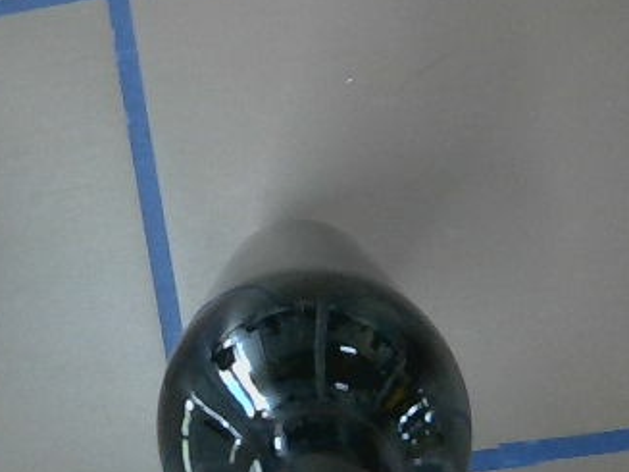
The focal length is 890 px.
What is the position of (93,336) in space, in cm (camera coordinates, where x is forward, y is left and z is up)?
(40.8, 10.2, -4.6)

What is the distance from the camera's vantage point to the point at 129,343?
1.340 ft

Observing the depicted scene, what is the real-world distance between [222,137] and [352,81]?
6.3 cm

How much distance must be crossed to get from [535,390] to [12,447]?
24.2 centimetres

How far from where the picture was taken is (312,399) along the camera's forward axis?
18.0 cm

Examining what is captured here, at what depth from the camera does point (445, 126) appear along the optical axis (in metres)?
0.394

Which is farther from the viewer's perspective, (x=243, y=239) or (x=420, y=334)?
(x=243, y=239)

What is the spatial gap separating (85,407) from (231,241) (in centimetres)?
10.4

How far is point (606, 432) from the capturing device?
0.409 metres

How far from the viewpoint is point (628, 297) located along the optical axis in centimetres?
40.2

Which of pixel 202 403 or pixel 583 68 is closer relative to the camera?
pixel 202 403

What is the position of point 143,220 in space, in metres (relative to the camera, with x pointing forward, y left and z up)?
(0.401, 0.078, 0.007)

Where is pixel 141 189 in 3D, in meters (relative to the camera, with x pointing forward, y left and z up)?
(0.400, 0.079, 0.021)

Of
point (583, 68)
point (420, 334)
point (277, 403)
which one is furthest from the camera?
point (583, 68)

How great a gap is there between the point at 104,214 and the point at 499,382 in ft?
0.633

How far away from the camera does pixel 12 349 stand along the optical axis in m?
0.410

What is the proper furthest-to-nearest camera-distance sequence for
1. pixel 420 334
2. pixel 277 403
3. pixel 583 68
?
pixel 583 68, pixel 420 334, pixel 277 403

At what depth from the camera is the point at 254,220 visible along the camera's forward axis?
401 millimetres

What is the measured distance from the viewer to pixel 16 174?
0.400m

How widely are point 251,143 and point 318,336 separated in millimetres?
213

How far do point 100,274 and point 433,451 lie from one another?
242 mm

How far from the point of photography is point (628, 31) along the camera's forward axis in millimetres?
387
